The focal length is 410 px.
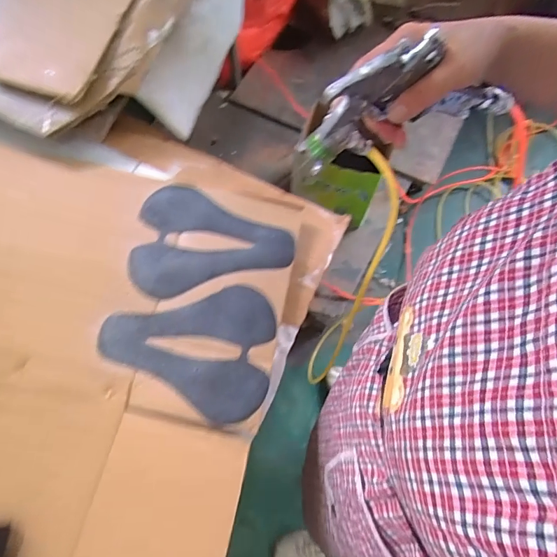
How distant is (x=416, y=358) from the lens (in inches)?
11.62

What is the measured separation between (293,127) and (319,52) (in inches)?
14.27

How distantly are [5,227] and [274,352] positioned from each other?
46.3 centimetres

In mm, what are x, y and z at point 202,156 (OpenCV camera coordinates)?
(-138, -222, 747)

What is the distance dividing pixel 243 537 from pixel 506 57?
48.99 inches

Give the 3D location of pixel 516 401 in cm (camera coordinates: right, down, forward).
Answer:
(11.7, 6.0, 20.3)

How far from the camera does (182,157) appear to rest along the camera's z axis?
729 mm

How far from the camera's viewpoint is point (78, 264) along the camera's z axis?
0.646 m

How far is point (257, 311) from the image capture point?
0.608m

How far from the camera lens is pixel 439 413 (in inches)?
9.66

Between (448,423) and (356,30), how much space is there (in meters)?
1.687

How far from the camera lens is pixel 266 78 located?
1.426 meters

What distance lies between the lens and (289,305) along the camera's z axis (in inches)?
25.12

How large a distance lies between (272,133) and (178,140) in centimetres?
73.1

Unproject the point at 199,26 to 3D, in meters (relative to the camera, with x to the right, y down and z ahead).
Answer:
(-0.144, -0.458, 0.749)

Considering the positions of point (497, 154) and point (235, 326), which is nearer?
point (235, 326)

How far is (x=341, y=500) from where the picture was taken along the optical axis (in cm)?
50.3

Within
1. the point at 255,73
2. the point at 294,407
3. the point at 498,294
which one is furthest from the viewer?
the point at 255,73

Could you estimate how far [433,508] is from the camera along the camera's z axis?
237 millimetres

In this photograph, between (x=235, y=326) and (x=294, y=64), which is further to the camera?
(x=294, y=64)

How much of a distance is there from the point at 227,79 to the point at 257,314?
1219 millimetres

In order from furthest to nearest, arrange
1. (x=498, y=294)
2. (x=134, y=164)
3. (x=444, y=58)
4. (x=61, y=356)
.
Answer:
1. (x=134, y=164)
2. (x=61, y=356)
3. (x=444, y=58)
4. (x=498, y=294)

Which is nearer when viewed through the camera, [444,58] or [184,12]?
[444,58]
